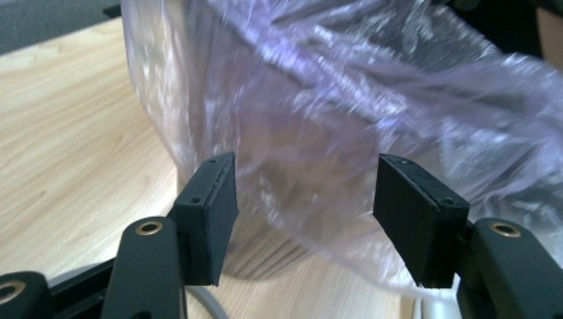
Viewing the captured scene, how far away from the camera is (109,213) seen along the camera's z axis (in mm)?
292

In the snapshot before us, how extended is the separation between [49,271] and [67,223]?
0.044 m

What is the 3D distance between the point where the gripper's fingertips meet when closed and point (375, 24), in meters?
0.175

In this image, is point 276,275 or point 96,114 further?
point 96,114

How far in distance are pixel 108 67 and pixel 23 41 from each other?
1.182 m

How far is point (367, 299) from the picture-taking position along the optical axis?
33.4 centimetres

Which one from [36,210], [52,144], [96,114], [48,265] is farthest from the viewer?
[96,114]

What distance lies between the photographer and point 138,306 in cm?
4.4

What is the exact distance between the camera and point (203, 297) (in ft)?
0.904

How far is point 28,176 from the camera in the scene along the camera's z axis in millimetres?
287

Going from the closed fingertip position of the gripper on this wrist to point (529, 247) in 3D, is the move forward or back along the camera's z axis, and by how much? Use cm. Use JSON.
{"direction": "back", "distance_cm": 5.5}

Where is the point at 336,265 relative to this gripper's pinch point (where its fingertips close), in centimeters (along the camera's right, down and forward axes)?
(5.7, 11.9, 23.2)

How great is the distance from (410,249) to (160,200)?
294 mm

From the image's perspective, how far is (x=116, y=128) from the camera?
35.4 centimetres

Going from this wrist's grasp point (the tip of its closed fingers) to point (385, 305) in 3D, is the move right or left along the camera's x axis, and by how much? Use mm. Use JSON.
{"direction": "right", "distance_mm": 113}

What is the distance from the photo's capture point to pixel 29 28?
1237mm

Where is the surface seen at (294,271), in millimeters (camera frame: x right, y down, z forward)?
(14, 126, 323)

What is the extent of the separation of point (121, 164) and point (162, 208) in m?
0.072

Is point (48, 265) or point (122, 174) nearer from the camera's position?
point (48, 265)

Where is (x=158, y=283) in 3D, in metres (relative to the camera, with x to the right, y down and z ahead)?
(-0.021, 0.021, 0.049)

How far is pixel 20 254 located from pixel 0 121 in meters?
0.159

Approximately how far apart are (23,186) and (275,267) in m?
0.260

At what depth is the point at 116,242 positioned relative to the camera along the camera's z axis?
279mm

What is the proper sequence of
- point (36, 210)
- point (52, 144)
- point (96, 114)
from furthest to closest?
point (96, 114) > point (52, 144) > point (36, 210)

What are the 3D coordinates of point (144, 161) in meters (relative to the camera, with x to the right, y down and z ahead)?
(-0.163, 0.002, 0.341)

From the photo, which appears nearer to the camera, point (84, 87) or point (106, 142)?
point (106, 142)

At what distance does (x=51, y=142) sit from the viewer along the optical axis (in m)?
0.315
